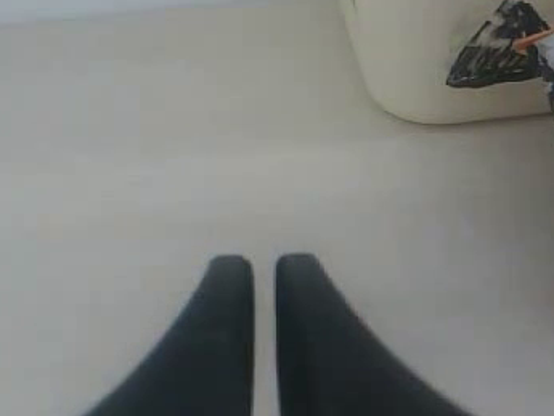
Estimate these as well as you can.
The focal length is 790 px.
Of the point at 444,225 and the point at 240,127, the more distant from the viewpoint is the point at 240,127.
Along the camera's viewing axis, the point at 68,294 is 402 millimeters out.
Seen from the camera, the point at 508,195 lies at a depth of 429 millimeters.
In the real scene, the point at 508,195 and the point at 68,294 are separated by 236 millimeters, point to point.
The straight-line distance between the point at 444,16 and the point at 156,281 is 209 millimeters.
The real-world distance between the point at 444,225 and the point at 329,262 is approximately 64 millimeters.
